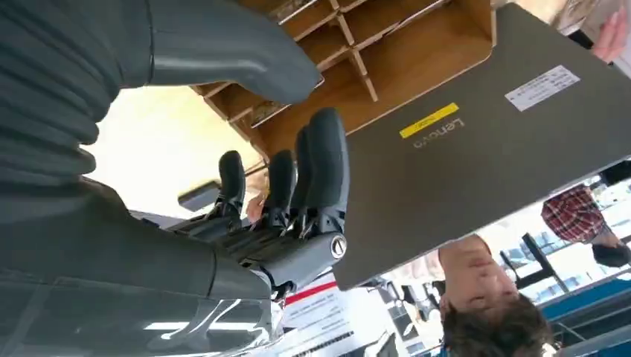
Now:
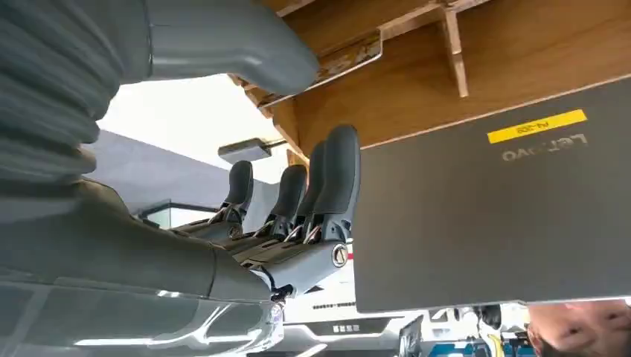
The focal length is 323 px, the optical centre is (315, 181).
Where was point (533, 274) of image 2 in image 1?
[454, 218]
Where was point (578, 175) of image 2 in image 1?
[464, 146]
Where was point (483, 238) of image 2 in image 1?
[416, 205]
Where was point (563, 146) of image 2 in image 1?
[450, 129]
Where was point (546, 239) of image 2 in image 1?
[456, 193]
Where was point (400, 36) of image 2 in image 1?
[328, 70]
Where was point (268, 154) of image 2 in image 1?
hidden
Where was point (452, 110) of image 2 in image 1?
[371, 110]
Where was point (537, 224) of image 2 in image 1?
[448, 185]
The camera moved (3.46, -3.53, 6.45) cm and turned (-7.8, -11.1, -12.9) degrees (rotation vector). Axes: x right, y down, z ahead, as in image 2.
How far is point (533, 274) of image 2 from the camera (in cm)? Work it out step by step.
In image 1: (454, 218)
Lens distortion: small
Corrected for the turn = (454, 218) rotated by (7.8, 11.1, 12.9) degrees = (524, 216)
Shift in y = 216 - 274 = -58 px
Pixels from centre = 216 - 181 = 35 px
Depth = (focal length * move down - pixels from centre * move ahead) / shift = (323 * (-3.53) - 35 * 6.45) / (-58) = (-1140.19 - 225.75) / (-58) = -1365.94 / (-58) = 23.6 cm
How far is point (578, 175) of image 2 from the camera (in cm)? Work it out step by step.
In image 1: (464, 146)
Lens distortion: small
Corrected for the turn = (464, 146) rotated by (7.8, 11.1, 12.9) degrees = (562, 141)
Shift in y = 141 - 175 = -34 px
Pixels from centre = 141 - 181 = -40 px
Depth = (focal length * move down - pixels from centre * move ahead) / shift = (323 * (-3.53) - (-40) * 6.45) / (-34) = (-1140.19 - (-258)) / (-34) = -882.19 / (-34) = 25.9 cm
